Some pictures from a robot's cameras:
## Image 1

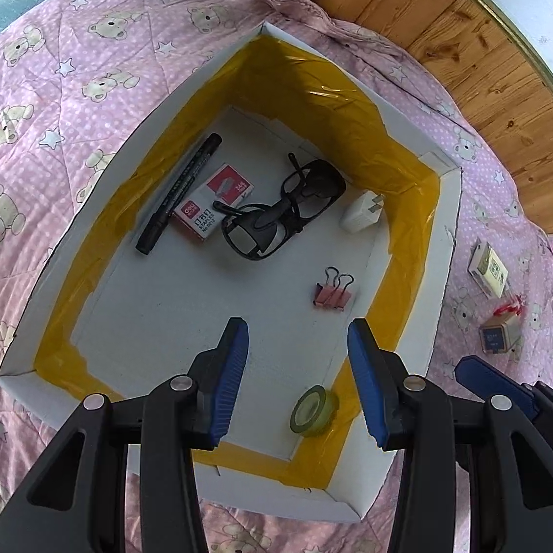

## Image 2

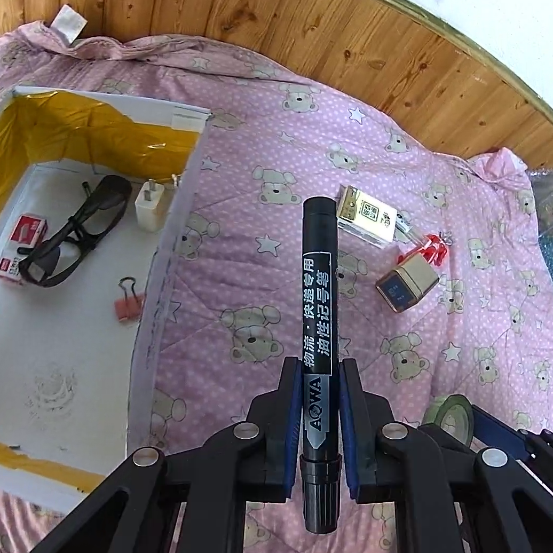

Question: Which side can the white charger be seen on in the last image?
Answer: Left.

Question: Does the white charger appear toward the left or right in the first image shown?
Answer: Right.

